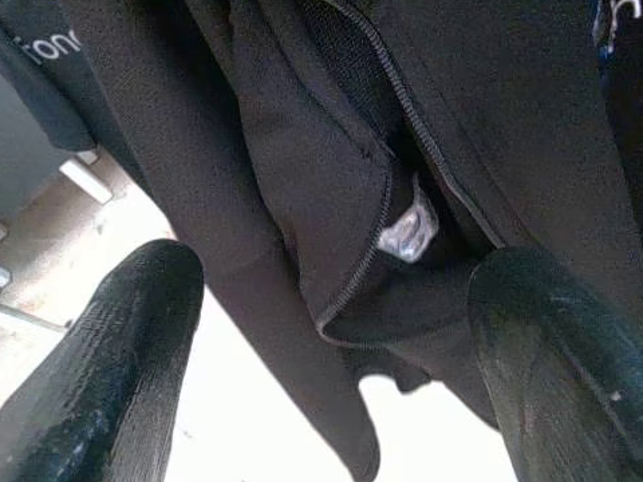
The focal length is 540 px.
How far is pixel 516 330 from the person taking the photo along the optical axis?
0.266 ft

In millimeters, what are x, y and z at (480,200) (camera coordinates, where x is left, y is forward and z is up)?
(-49, 171, 13)

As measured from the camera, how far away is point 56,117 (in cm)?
64.3

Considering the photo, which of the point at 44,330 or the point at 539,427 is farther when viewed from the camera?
the point at 44,330

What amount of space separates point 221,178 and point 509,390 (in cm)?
12.3

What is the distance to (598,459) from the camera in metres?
0.062

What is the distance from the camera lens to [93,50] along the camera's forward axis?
0.152 meters

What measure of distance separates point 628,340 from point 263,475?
0.868 metres

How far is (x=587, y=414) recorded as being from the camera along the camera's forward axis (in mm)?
63

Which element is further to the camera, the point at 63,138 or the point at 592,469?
the point at 63,138

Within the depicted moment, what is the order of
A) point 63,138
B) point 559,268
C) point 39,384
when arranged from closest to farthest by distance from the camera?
point 39,384 → point 559,268 → point 63,138

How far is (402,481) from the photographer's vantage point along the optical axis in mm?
786

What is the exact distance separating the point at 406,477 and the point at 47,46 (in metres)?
0.734

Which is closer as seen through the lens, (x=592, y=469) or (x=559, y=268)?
(x=592, y=469)

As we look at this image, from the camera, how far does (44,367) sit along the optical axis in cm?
6.1

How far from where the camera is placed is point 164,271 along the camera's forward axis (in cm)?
8.4

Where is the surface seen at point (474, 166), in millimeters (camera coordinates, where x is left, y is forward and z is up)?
(-46, 166, 22)

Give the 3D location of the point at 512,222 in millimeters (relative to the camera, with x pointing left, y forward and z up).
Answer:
(-62, 179, 6)

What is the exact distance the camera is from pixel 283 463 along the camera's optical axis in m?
0.843

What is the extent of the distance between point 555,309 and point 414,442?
789 millimetres

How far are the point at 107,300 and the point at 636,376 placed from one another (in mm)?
66

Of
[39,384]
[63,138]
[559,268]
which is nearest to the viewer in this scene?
[39,384]

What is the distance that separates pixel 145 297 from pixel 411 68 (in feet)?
0.336
